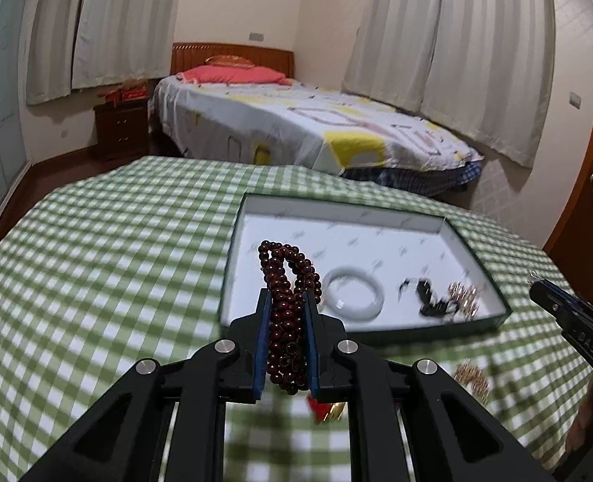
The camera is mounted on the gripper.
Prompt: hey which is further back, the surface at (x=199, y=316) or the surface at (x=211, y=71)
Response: The surface at (x=211, y=71)

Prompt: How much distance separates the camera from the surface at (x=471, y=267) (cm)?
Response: 31.3 centimetres

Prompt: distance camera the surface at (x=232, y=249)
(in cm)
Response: 25.1 centimetres

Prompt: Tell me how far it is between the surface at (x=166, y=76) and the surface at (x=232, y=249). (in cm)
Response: 227.4 centimetres

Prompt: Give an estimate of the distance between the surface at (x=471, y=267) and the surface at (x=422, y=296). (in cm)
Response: 12.2 centimetres

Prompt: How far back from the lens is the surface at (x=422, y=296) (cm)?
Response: 26.9 centimetres

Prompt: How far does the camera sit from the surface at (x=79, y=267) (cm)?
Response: 22.2 centimetres

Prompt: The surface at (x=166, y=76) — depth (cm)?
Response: 167.9 centimetres

